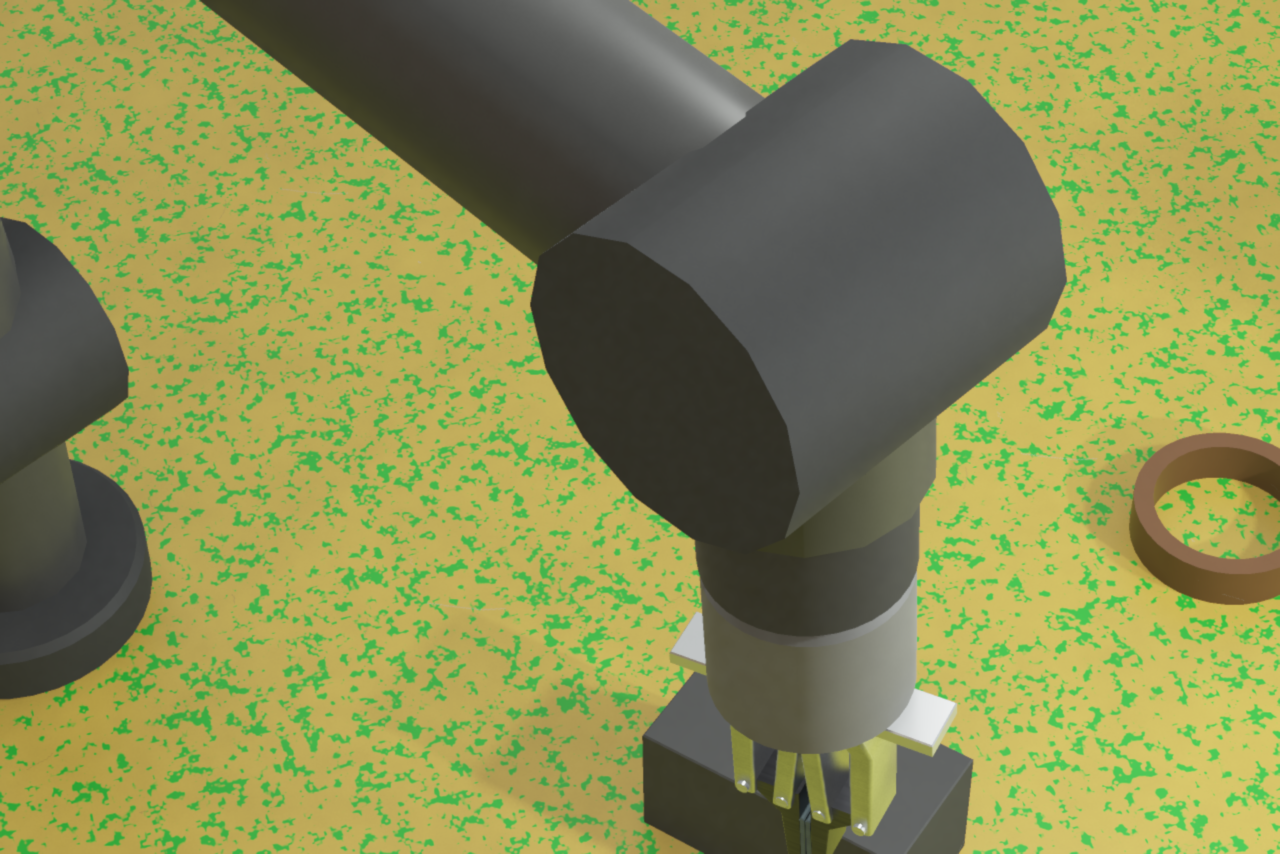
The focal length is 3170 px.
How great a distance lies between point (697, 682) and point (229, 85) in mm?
576

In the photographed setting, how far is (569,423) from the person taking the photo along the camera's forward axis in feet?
5.521

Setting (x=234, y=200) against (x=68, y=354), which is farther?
(x=234, y=200)

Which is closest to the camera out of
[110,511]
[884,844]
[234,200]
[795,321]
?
[795,321]

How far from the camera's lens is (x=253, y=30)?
0.998 metres

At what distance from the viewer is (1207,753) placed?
60.24 inches

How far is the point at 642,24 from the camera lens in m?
0.943

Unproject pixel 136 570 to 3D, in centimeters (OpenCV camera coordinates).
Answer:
(-25.0, 7.1, 157.4)

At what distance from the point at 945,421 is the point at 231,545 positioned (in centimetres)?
38.1

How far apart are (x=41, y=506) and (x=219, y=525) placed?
13.9 centimetres

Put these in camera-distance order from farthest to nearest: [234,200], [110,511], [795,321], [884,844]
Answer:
[234,200], [110,511], [884,844], [795,321]

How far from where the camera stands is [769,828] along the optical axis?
144.5 cm

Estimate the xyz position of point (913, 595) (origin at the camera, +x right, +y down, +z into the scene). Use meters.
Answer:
(0.087, 0.053, 1.004)

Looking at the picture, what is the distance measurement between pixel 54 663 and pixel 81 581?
0.147ft

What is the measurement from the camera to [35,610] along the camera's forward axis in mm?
1554

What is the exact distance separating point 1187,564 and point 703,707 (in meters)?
0.276

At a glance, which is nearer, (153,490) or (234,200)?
(153,490)

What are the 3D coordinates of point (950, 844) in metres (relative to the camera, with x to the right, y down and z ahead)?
(0.144, 0.194, 1.471)

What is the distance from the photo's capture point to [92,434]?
1.682 m

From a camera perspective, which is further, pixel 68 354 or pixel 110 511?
pixel 110 511

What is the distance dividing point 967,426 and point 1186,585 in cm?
15.5

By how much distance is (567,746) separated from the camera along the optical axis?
1.538 meters

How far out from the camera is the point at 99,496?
5.265ft
